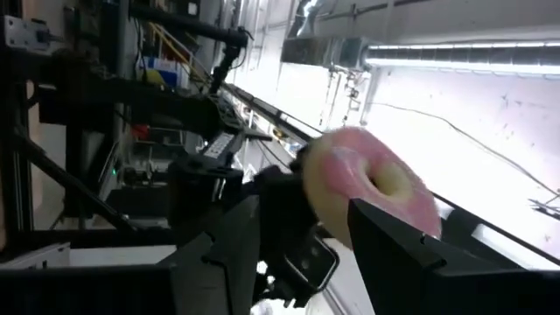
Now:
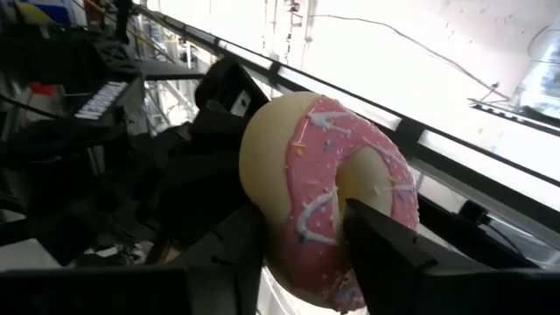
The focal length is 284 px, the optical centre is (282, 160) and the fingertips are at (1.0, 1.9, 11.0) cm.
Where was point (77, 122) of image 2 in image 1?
[205, 158]
